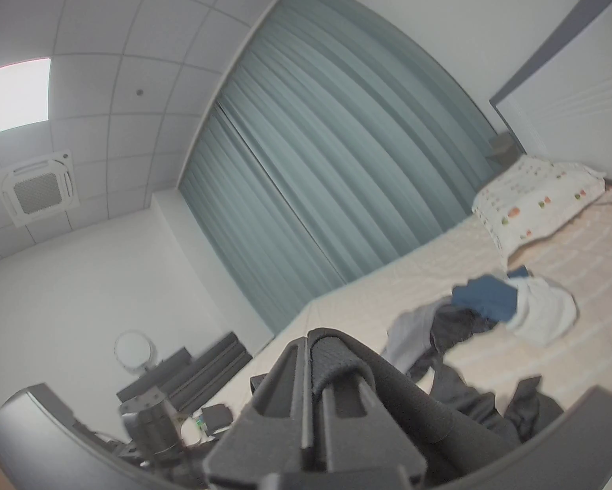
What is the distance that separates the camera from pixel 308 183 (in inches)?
70.18

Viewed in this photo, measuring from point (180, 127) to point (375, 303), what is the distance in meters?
2.777

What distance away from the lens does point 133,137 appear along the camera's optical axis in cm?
166.9

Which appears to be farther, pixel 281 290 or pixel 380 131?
pixel 281 290

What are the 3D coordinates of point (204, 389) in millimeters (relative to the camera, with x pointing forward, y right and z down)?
(2017, -1203, 1738)

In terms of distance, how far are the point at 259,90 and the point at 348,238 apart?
1.693 metres

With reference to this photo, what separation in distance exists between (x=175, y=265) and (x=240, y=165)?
190.8cm

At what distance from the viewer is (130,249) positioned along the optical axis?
2472 mm

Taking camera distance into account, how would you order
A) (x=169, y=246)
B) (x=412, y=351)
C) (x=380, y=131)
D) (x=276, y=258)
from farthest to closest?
(x=169, y=246)
(x=276, y=258)
(x=380, y=131)
(x=412, y=351)

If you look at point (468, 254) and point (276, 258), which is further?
point (276, 258)

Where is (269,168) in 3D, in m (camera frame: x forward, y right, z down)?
(1.940, -0.363, -0.756)

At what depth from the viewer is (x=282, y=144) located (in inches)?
69.80

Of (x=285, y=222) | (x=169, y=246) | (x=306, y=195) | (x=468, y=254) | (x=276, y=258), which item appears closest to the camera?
(x=468, y=254)

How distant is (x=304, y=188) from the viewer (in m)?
1.821

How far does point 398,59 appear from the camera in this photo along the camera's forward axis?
1.055m

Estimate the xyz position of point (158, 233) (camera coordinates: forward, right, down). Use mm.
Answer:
(2861, -2376, -152)

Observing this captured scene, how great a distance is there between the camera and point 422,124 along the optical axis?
1173 millimetres

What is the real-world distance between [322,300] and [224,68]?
2599 mm

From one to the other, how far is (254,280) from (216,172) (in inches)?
58.93

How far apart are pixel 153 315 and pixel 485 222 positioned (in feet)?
11.413

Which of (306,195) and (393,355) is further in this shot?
(306,195)

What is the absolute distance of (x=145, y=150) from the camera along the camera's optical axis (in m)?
1.932

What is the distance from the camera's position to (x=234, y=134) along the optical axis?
2.021m
